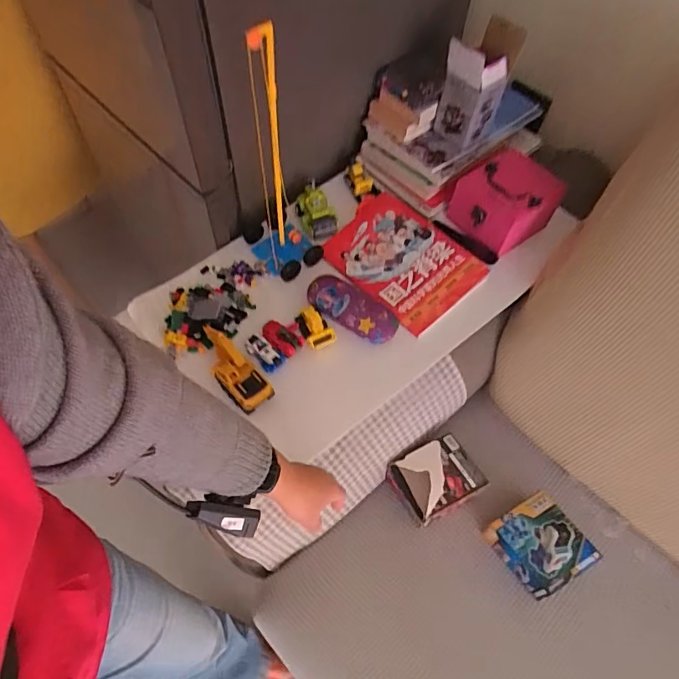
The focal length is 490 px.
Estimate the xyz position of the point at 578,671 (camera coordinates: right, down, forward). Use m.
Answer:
(0.392, 0.554, 0.797)

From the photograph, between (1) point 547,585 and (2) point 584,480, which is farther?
(2) point 584,480

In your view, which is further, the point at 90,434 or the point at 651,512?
the point at 651,512

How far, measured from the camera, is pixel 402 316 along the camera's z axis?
0.793 metres

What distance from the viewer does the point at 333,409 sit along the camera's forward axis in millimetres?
750

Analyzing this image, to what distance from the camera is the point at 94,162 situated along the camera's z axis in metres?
1.277

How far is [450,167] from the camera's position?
85.1 centimetres

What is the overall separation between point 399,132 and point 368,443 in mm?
525

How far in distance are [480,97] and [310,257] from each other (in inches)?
13.38

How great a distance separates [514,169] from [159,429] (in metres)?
0.726

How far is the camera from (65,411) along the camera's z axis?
0.247 meters

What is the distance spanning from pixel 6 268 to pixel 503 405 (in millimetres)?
893

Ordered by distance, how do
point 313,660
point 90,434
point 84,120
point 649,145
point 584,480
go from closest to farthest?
point 90,434 < point 649,145 < point 313,660 < point 584,480 < point 84,120

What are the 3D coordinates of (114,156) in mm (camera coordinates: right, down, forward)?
(-567, -446, 1208)

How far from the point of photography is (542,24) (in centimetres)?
117.4

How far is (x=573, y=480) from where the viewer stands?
898 millimetres

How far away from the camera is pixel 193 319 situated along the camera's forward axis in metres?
0.769

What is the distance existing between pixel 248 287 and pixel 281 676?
844 millimetres

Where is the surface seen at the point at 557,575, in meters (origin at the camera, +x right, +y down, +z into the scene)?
(0.327, 0.365, 0.748)

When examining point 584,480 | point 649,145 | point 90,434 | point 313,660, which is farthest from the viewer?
point 584,480

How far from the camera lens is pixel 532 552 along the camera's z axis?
2.534 ft

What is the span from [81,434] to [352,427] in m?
0.515

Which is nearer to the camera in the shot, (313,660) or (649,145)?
(649,145)
